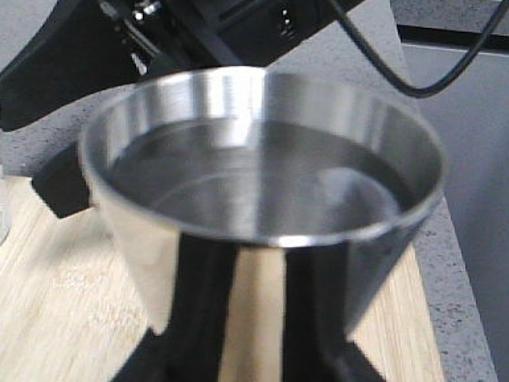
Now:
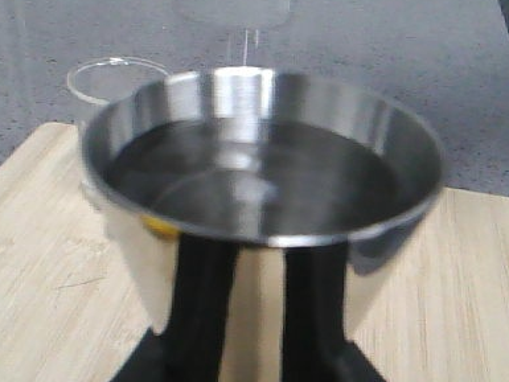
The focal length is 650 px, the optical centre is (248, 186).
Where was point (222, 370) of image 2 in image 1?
on the gripper
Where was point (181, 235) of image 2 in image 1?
moved
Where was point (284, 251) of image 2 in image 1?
moved
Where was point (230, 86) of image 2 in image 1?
moved
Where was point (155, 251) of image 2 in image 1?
moved
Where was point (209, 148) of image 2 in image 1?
moved
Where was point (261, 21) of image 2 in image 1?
hidden
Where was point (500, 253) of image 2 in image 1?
hidden
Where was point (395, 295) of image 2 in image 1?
hidden
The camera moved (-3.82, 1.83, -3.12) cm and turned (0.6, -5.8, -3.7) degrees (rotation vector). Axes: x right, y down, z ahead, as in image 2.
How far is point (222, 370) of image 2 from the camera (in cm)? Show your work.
Match in image 1: it moves with the camera, so can't triangulate
Estimated depth ≈ 8.8 cm
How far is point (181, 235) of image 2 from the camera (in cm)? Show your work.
Match in image 1: it moved, so can't triangulate
Estimated depth ≈ 7.0 cm
